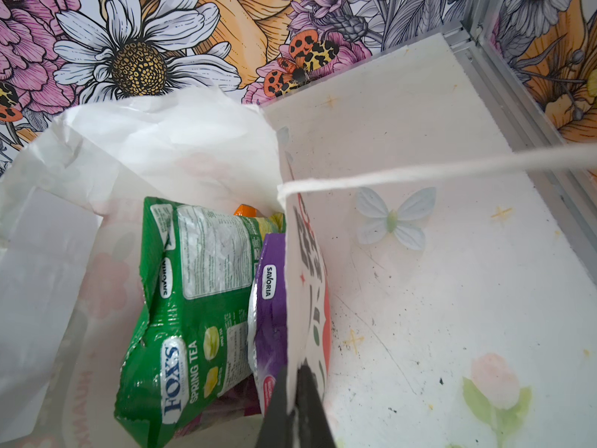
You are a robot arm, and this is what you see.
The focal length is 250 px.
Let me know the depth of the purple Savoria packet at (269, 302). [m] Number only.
0.166
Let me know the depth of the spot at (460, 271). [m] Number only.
0.297
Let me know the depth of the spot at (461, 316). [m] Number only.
0.280
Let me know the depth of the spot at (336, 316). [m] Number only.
0.317
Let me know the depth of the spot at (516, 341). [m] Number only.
0.258
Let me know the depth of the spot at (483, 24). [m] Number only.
0.449
